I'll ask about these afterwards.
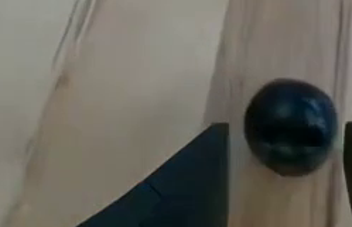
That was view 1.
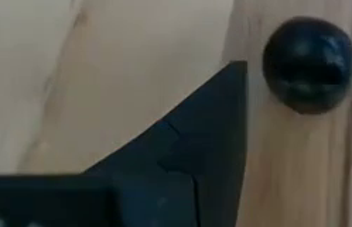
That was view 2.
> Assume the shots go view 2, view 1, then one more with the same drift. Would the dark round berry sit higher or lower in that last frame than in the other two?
lower
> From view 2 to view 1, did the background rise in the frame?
no
